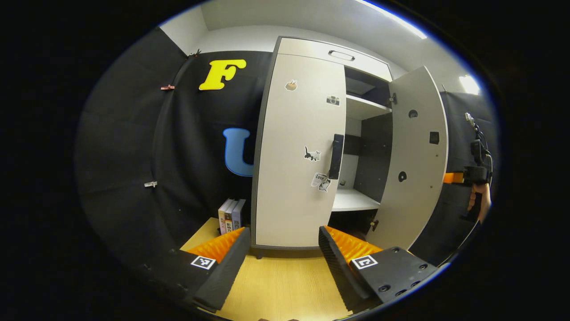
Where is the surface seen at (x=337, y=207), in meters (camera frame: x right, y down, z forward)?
(0.184, 0.178, 0.450)

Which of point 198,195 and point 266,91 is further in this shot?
point 198,195

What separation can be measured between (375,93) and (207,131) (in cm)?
95.1

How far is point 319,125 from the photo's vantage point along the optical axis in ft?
1.32

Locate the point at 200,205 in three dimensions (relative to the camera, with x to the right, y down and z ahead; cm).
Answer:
(-55.8, 32.1, 78.6)

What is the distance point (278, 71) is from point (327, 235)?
497 mm

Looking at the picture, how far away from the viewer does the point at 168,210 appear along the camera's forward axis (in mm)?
672

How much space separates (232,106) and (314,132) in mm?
586

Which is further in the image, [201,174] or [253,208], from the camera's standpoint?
[201,174]

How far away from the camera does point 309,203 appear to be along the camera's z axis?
1.420 ft

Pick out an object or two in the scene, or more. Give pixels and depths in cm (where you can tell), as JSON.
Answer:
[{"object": "sticker", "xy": [320, 180], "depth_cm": 42.3}, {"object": "white shelf", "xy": [356, 200], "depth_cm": 53.6}, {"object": "wooden bench", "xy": [285, 285]}]

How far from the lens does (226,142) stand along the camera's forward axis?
0.77 meters

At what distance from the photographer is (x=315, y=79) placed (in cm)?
38.6

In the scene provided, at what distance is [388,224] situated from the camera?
1.266ft

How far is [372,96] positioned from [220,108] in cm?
85.0

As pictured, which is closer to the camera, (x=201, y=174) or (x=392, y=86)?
(x=392, y=86)

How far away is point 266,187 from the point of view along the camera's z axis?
0.42m

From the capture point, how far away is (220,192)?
796 millimetres
